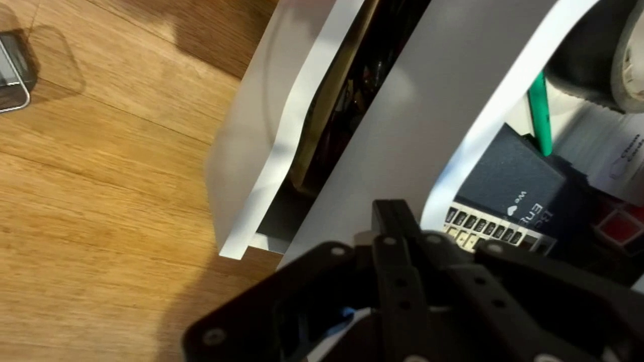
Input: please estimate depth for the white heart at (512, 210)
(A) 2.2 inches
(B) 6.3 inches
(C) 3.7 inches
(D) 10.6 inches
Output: D
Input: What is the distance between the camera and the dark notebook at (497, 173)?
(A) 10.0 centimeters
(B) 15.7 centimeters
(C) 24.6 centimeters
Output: C
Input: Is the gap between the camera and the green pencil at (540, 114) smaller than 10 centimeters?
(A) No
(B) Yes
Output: A
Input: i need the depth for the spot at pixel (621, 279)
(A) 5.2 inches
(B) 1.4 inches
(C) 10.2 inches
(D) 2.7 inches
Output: C
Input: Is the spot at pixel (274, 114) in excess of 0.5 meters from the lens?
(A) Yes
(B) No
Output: B
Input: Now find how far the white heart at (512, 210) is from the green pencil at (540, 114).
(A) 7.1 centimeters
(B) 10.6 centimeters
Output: A
